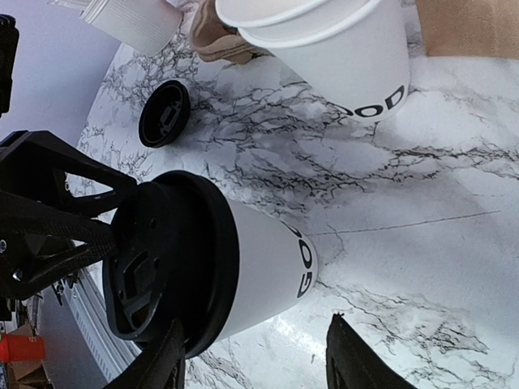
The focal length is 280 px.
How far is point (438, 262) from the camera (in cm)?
14.3
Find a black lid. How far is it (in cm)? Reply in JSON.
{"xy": [165, 117], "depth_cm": 34.7}
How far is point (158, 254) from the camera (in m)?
0.098
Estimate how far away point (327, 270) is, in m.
0.187
